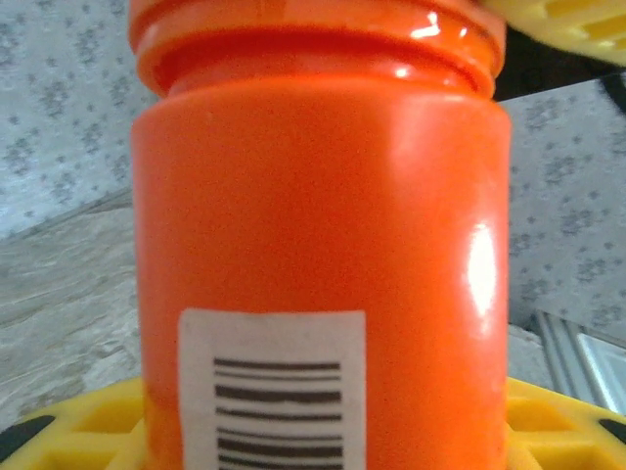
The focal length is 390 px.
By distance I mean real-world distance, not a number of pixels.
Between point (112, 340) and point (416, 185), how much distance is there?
0.44 m

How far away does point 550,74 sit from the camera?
102 millimetres

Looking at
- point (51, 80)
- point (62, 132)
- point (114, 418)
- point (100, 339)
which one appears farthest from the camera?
point (62, 132)

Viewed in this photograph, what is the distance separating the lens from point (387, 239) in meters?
0.04

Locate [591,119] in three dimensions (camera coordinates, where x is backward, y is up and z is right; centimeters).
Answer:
(-48.7, 14.8, 35.1)

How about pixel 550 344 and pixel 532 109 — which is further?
pixel 550 344

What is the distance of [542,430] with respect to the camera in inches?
2.51

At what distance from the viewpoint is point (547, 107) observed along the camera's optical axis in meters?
0.50

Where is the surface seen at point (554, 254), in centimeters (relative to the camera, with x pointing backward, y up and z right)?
(-60.4, -2.9, 37.5)

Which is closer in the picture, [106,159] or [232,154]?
[232,154]

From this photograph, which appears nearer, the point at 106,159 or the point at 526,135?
the point at 526,135

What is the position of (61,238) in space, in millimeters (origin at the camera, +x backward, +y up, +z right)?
(-518, -4, -350)

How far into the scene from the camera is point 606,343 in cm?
60.9

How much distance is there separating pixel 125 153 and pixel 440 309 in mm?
723

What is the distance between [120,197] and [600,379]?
0.78 m

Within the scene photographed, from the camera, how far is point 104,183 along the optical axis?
0.64 metres

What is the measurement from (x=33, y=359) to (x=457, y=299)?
1.432 ft

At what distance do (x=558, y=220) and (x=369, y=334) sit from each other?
649 millimetres

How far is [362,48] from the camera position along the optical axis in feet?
0.14

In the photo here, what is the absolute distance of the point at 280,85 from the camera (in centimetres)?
4.2

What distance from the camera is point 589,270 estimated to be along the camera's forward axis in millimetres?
597

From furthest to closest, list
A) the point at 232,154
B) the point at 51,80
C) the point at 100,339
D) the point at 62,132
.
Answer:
the point at 62,132
the point at 51,80
the point at 100,339
the point at 232,154

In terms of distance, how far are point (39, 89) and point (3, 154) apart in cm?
9.2
